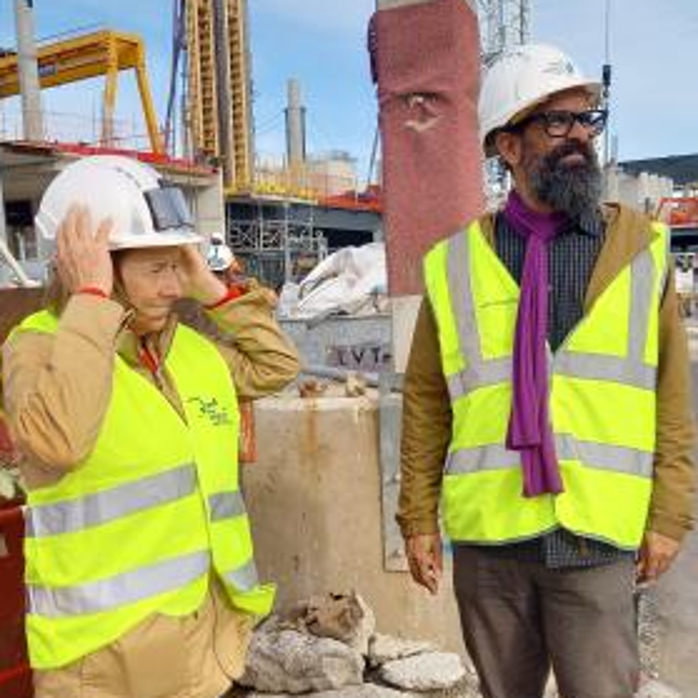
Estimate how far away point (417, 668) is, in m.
3.913
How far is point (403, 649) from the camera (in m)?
4.141
